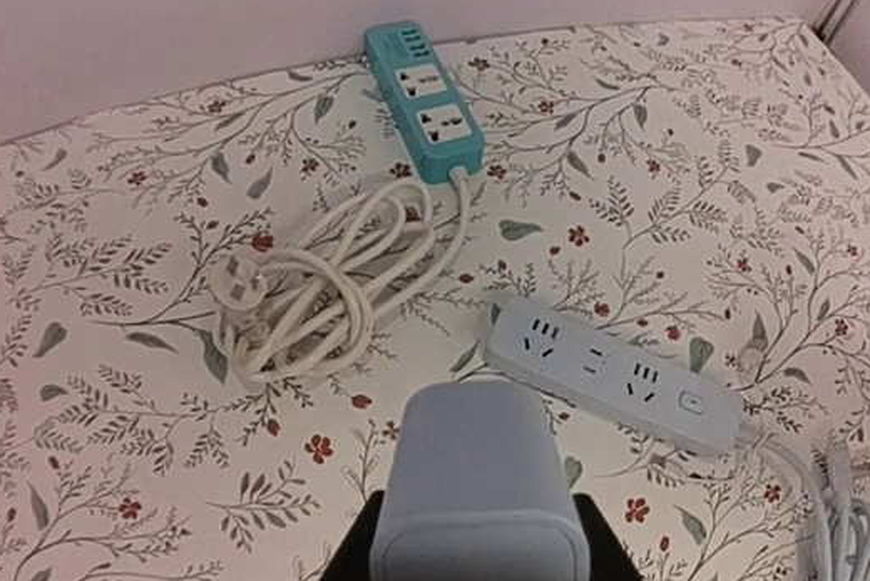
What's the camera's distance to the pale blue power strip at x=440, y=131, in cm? 41.9 centimeters
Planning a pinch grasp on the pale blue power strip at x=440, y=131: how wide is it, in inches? 2.1 inches
